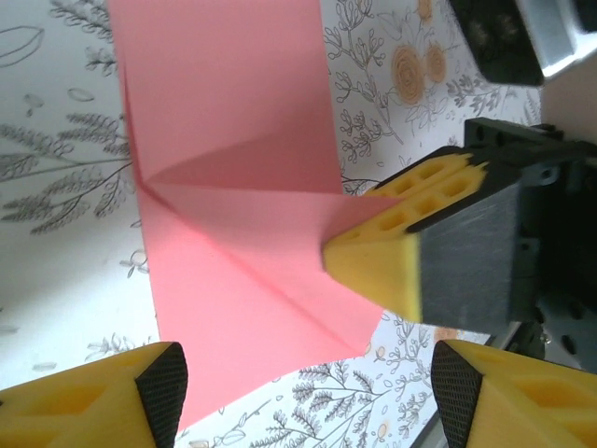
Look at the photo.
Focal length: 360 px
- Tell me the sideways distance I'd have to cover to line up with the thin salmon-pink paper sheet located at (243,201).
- Best guess: 2.5 cm to the left.
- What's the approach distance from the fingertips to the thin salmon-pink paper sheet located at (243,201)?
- Something like 6.7 cm.
